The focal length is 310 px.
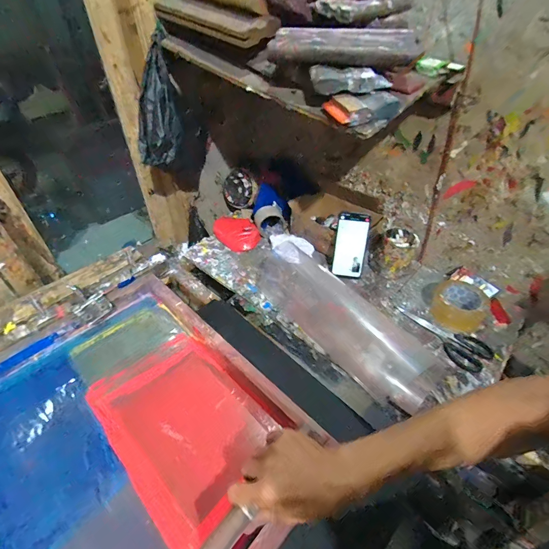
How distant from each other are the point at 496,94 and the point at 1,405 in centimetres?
110.0

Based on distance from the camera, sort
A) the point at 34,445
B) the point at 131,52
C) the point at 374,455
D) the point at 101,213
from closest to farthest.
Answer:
the point at 374,455 < the point at 34,445 < the point at 131,52 < the point at 101,213

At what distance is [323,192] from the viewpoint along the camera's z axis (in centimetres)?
91.4

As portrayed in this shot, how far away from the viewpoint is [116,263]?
2.657 feet

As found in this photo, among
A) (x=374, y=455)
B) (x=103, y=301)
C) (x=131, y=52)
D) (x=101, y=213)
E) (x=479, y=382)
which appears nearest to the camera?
(x=374, y=455)

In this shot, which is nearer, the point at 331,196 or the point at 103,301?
the point at 103,301

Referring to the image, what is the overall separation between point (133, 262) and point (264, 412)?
46.5 centimetres

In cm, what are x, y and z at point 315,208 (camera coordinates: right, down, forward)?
(12.9, -20.7, 96.6)

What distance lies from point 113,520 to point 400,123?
0.878 m

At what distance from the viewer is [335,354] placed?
25.56 inches

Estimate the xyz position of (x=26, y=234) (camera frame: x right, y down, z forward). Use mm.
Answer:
(-585, -94, 724)

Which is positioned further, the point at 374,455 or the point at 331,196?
the point at 331,196

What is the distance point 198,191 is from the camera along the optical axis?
96.1 centimetres

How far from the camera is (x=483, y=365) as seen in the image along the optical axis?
58.1cm

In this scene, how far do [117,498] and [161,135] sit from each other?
0.680m

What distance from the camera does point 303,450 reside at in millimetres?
363

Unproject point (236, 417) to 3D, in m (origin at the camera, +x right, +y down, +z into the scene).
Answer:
(-0.065, 0.242, 0.517)

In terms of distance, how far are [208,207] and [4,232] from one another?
52.5cm

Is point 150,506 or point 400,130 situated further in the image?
point 400,130

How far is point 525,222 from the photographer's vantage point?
61.9cm

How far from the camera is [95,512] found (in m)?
0.423

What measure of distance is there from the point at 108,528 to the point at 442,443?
1.444 ft

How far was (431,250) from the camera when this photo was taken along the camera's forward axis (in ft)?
2.594
